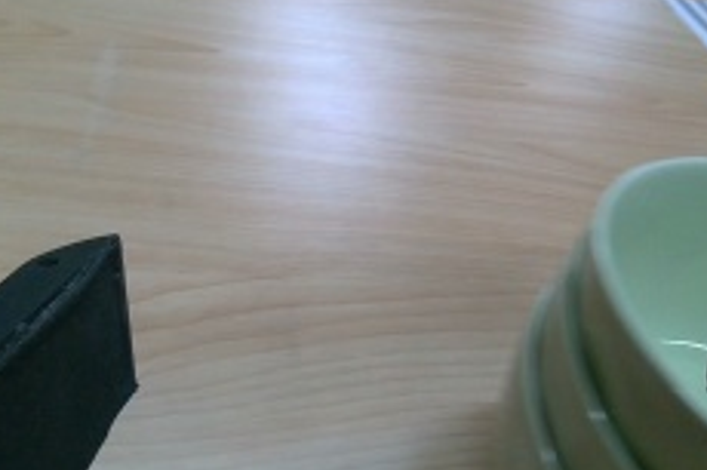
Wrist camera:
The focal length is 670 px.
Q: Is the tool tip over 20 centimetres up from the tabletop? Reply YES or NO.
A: NO
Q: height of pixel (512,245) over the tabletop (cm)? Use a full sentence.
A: Relative to the tabletop, the height of pixel (512,245) is 0 centimetres.
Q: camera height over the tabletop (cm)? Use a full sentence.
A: The camera is 19 centimetres above the tabletop.
